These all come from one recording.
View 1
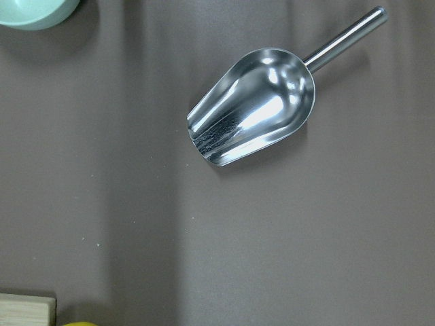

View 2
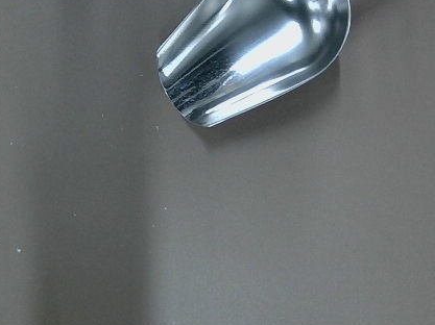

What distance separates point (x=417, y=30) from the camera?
Approximately 14.5 inches.
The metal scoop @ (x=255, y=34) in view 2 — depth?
Approximately 13.6 inches.
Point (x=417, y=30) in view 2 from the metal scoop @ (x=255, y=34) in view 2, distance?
Approximately 5.1 inches.
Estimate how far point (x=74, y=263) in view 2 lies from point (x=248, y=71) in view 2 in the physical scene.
Approximately 7.8 inches.
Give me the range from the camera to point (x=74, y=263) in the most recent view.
Approximately 14.8 inches.
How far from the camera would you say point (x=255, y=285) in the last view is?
Approximately 14.7 inches.
